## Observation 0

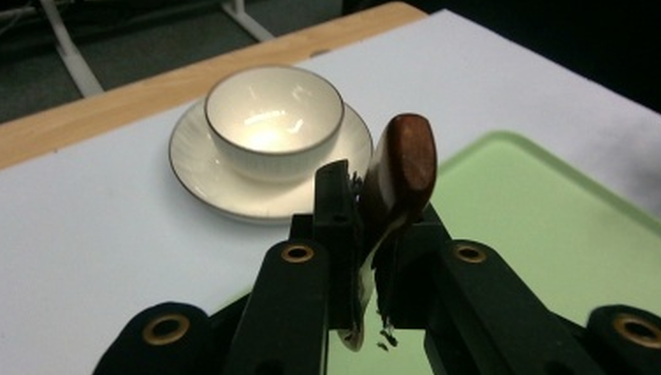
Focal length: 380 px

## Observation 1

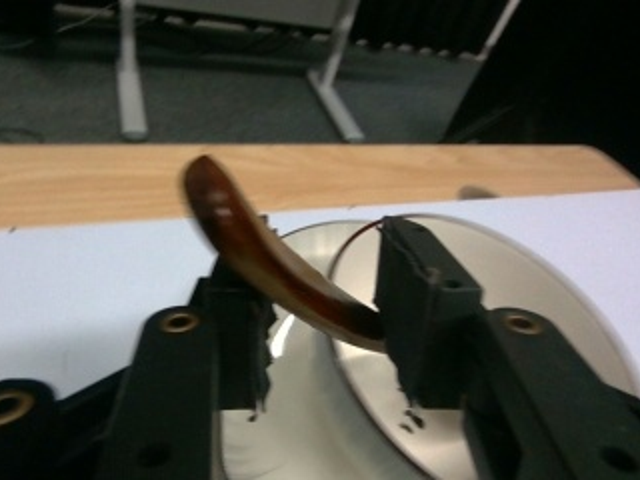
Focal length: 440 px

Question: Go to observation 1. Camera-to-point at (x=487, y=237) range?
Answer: 19.2 cm

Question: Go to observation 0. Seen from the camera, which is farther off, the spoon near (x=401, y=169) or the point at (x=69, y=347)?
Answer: The point at (x=69, y=347)

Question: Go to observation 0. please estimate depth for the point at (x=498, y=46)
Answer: 57.1 cm

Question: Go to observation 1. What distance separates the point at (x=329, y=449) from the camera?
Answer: 17.5 cm

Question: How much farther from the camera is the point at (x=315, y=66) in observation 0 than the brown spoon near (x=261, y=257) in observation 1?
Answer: 41.2 cm

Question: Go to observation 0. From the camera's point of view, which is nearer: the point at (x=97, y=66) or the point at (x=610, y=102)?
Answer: The point at (x=610, y=102)

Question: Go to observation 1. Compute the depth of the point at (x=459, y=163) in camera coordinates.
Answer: 43.0 cm

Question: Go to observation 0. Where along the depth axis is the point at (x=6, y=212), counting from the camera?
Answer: 30.7 cm

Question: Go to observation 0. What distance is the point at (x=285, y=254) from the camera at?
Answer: 7.4 cm

